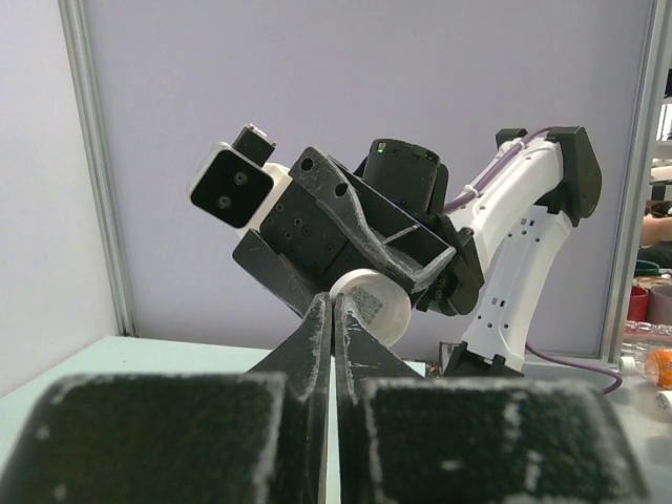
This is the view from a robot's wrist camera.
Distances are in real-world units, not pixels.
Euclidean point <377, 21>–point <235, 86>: 28.5 centimeters
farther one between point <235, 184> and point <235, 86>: point <235, 86>
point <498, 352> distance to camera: 46.5 centimeters
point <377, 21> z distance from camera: 69.4 centimeters
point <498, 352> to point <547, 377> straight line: 30.8 centimeters
